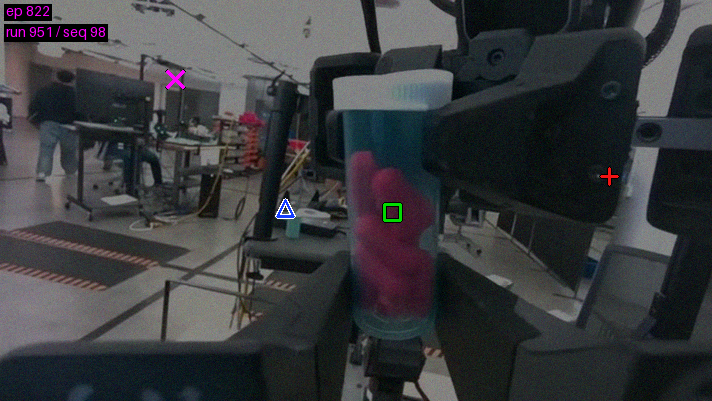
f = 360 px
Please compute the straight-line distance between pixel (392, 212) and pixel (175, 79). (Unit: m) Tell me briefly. About 5.62 m, straight-line.
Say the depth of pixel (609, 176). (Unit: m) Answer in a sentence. It's about 0.11 m away.
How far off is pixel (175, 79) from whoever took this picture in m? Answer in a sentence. I'd say 4.83 m.
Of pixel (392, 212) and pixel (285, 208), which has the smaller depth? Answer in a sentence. Pixel (392, 212) is closer.
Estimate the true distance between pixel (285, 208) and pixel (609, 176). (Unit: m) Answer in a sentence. I'd say 1.06 m.
